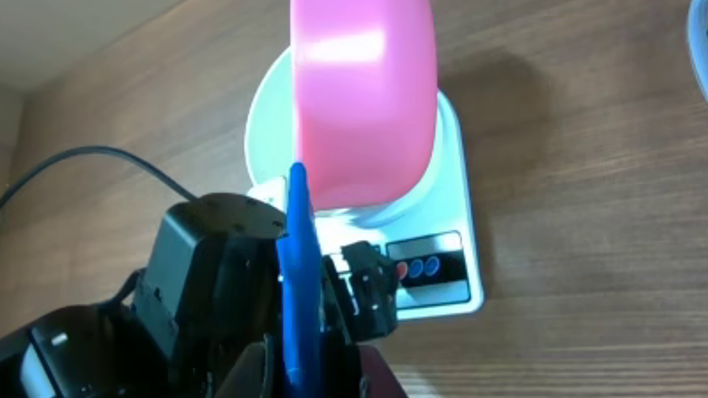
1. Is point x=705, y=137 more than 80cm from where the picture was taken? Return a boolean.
False
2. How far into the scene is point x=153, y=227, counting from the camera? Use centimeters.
Roughly 70.9cm from the viewpoint.
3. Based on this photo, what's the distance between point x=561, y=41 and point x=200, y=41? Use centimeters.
roughly 47.7cm
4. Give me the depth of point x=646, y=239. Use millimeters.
About 402mm.
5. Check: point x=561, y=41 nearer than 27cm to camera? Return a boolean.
False
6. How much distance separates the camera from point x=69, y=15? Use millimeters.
That's 820mm.
